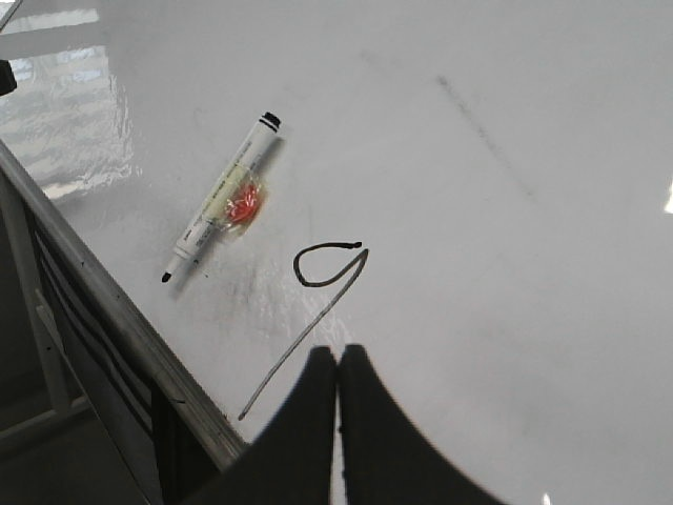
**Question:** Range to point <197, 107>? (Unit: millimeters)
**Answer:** 457 millimeters

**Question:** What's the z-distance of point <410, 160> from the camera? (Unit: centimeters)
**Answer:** 32.3 centimeters

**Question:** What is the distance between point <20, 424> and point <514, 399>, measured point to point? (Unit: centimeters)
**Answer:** 133.9 centimeters

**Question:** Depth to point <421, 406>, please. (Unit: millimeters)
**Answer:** 267 millimeters

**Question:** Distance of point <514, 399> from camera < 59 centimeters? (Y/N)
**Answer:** Y

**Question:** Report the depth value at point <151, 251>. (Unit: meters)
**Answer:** 0.414 meters

